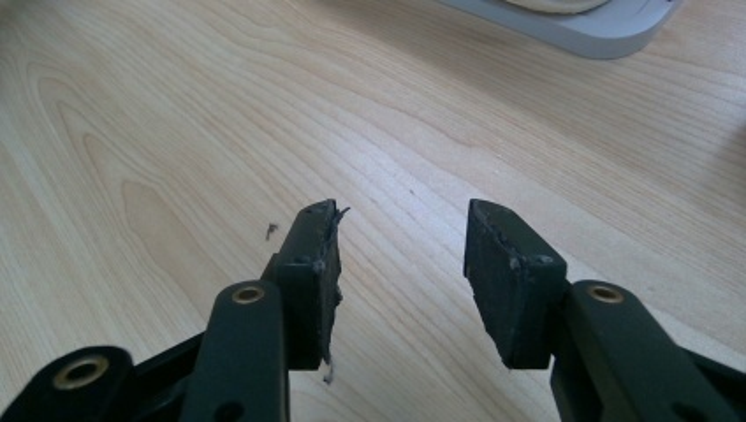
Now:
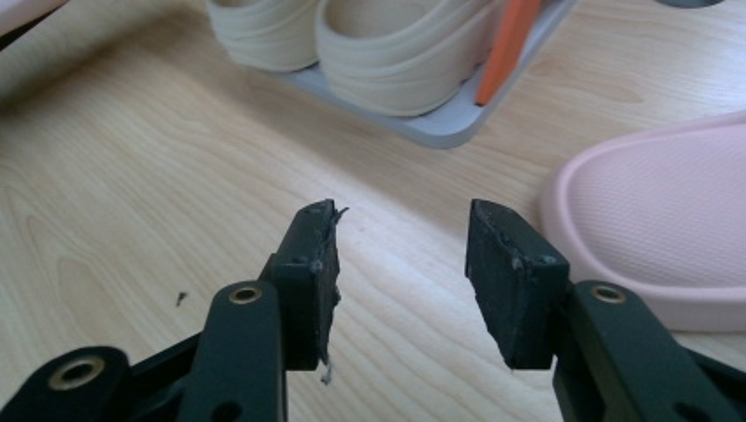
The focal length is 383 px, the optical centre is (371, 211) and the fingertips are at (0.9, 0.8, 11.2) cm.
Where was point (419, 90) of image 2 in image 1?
out of view
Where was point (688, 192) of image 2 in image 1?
out of view
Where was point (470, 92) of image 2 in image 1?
out of view
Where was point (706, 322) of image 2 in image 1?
out of view
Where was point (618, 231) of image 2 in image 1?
out of view
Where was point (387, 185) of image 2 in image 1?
[531, 104]
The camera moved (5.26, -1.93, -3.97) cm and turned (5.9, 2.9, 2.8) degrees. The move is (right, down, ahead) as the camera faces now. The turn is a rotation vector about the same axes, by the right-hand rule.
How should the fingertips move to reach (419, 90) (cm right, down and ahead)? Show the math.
Same point in image 1: out of view, so can't triangulate
Depth ≈ 20.8 cm
Right of the camera = (x - centre x) · depth / focal length = (419 - 371) · 20.8 / 383 = 2.6 cm
Down from the camera = (y - centre y) · depth / focal length = (90 - 211) · 20.8 / 383 = -6.6 cm
From the fingertips = (right, down, depth) - fingertips = (2.6, -6.6, 20.8) - (0.9, 0.8, 11.2) = (1.7, -7.4, 9.6) cm
Between the fingers? no
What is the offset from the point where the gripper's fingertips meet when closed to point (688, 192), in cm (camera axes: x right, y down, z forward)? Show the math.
Same point in image 1: out of view, so can't triangulate
Depth ≈ 15.1 cm
Right of the camera ≈ 12.7 cm
Down from the camera ≈ -0.8 cm
From the fingertips = (right, down, depth) - fingertips = (12.7, -0.8, 15.1) - (0.9, 0.8, 11.2) = (11.8, -1.6, 3.9) cm
Between the fingers? no
